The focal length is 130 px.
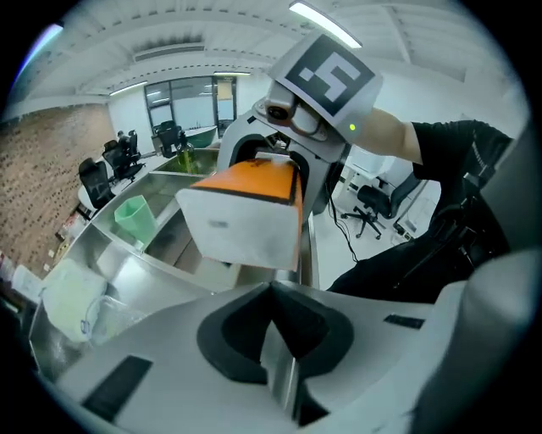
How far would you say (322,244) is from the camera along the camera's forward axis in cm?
191.4

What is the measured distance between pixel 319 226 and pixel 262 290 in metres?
2.25

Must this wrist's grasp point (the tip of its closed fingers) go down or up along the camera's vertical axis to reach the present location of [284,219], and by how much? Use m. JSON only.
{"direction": "up", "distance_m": 0.050}

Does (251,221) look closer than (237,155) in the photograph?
Yes

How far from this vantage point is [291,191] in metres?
0.10

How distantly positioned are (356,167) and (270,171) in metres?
2.29

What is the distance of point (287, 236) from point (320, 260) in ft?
6.13

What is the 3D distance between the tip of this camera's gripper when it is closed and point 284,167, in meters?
0.11

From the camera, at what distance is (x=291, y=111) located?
0.10m

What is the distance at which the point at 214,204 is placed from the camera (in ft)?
0.30

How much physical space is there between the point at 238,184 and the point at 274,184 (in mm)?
29

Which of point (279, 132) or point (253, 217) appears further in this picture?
point (279, 132)

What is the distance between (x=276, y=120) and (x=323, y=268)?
1.88 m

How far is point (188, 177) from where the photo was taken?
307mm

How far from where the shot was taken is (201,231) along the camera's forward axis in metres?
0.10

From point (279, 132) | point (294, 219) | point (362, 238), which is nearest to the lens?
point (294, 219)

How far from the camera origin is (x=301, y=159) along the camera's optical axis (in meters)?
0.14

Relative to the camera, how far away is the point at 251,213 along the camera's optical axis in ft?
0.30

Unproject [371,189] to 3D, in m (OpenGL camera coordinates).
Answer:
(1.700, 0.440, -1.889)

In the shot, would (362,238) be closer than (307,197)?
No

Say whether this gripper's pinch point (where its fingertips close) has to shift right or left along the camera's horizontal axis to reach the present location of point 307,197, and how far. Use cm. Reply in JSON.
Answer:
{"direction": "right", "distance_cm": 3.3}

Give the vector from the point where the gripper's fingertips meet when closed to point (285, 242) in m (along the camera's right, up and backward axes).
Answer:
(0.002, 0.032, 0.011)

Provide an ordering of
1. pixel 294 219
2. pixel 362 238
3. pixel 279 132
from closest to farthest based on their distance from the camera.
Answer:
1. pixel 294 219
2. pixel 279 132
3. pixel 362 238

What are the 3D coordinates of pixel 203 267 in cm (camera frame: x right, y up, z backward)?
(-13.7, -10.4, -22.3)

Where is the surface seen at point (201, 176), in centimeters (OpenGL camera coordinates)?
(-19.0, 10.0, -30.4)

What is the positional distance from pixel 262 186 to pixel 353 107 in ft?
0.39

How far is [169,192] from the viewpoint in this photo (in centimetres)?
35.2
